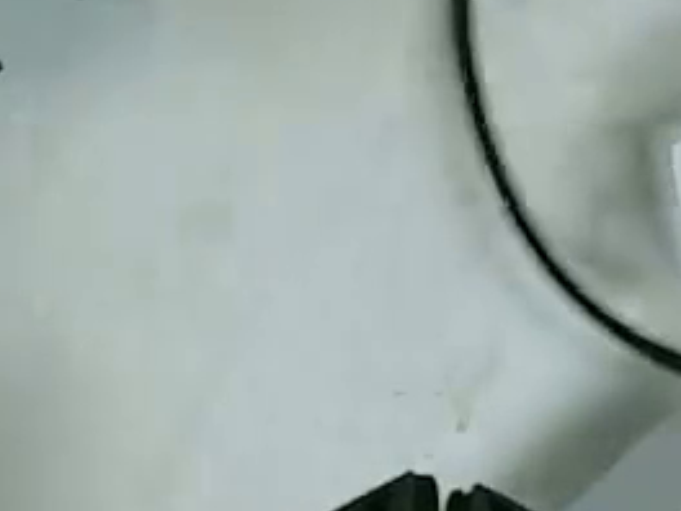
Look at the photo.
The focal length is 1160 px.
Q: The spot at [21, 282] — depth, in cm?
A: About 21.6 cm
Q: Could you work out the distance between the spot at [305, 163] and the spot at [504, 254], in cm?
A: About 3.8 cm
Q: What's the camera depth reading for the spot at [114, 21], in cm?
A: About 19.6 cm
Q: Checking: how far is the spot at [388, 365] from my camera right now, in cm?
A: About 21.2 cm
Q: Depth estimate for the spot at [187, 341], please. (Unit: cm)
A: About 21.5 cm
Q: Find the distance between the spot at [305, 163] and the camera. (Unit: cm)
A: About 20.7 cm
Q: Estimate how far from the lens the spot at [194, 230] is. (Unit: cm)
A: About 21.1 cm
